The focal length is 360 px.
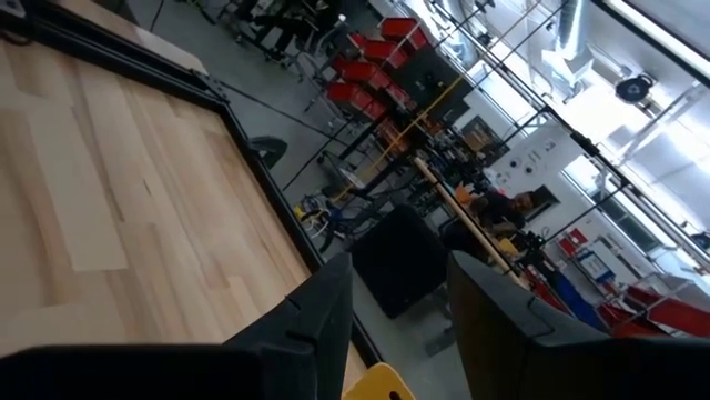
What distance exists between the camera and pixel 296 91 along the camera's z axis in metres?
4.643

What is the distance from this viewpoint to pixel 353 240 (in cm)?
285.3

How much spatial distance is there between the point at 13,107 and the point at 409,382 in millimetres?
2279

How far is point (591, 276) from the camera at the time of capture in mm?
4126

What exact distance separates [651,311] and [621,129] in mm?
2036

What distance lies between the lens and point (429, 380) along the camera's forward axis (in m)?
2.369

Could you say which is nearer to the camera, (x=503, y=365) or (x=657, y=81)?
(x=503, y=365)

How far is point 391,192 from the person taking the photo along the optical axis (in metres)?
2.873

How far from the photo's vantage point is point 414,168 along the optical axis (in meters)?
2.855

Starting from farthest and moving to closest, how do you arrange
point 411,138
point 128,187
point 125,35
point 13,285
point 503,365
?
point 411,138, point 125,35, point 128,187, point 13,285, point 503,365

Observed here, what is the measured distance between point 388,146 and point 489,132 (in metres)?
1.379

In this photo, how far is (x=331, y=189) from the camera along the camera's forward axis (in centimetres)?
327.3

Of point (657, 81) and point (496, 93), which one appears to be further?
point (496, 93)

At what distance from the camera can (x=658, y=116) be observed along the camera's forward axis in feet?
11.920

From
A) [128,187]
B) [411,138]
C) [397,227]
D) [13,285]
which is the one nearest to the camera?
[13,285]

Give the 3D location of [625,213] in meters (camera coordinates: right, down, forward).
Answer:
(3.014, 0.136, 4.042)

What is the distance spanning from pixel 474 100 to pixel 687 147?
2232mm

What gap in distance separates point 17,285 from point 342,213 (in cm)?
269.9

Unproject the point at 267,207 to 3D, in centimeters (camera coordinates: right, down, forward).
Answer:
(-13.8, 0.8, 54.8)

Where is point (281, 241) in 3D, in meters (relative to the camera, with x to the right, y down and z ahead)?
(-0.110, 0.057, 0.513)

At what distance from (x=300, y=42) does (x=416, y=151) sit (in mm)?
2537

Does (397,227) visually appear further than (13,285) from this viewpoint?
Yes

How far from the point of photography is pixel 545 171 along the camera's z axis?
4.309 metres
